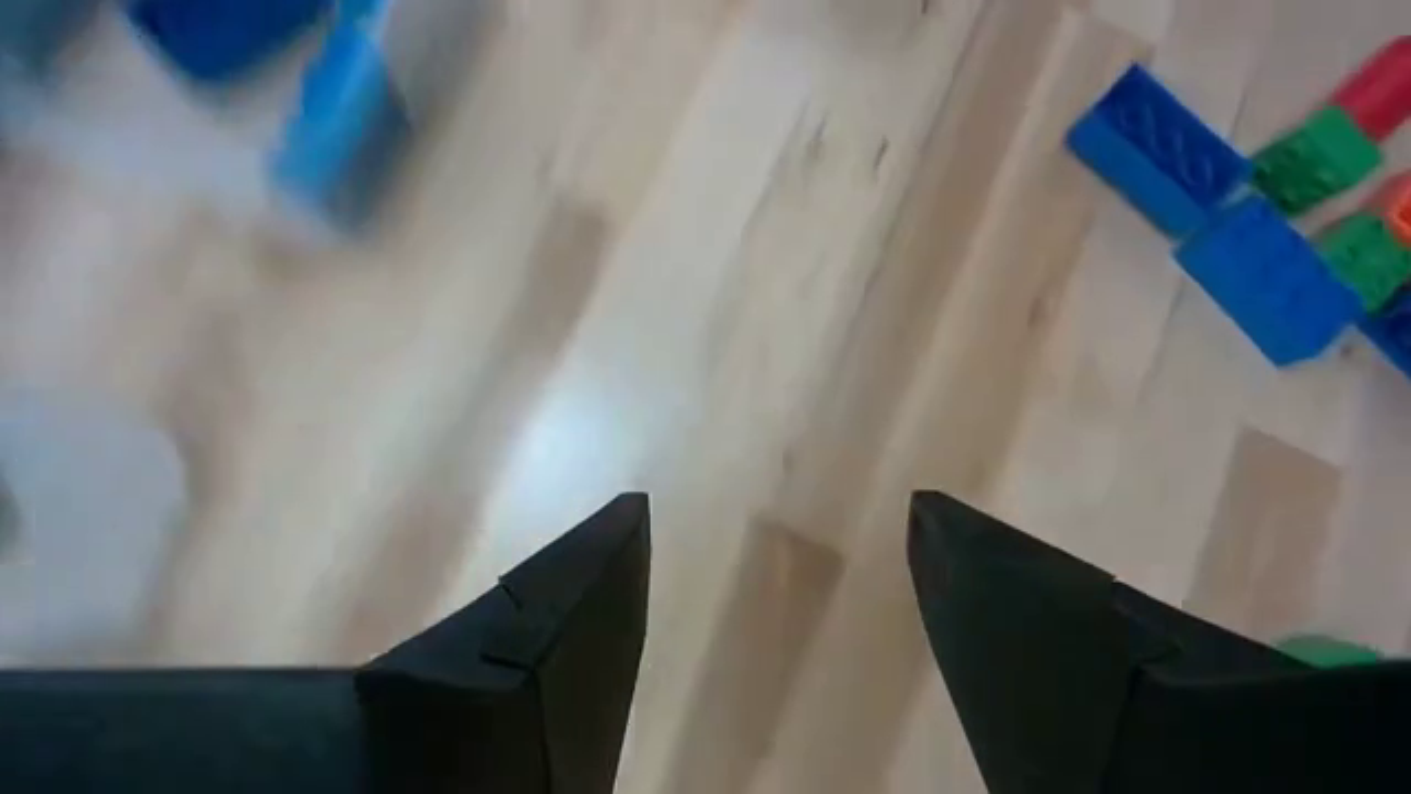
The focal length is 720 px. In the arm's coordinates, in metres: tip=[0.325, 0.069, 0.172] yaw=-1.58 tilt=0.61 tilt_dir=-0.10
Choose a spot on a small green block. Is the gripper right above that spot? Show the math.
Small green block: pixel (1326, 155)
Where the gripper would land: (713, 568)
Error right in the picture ~ 0.244 m
Error up in the picture ~ 0.160 m
Picture right, in the arm's axes = (cos(yaw), sin(yaw)) = (cos(-1.58), sin(-1.58)) = (-0.009, -1.000)
Picture up, in the arm's axes = (-sin(yaw), cos(yaw)) = (1.000, -0.009)
Move = error right * picture right + error up * picture up = 0.244 * (-0.009, -1.000) + 0.160 * (1.000, -0.009) = (0.158, -0.245) m
Goal = tip + move = (0.325, 0.069) + (0.158, -0.245) = (0.483, -0.176) m
Distance to move = sqrt(0.158**2 + (-0.245)**2) = 0.292 m
Lined up (within 0.02 m)? 0.292 >= 0.02, so no
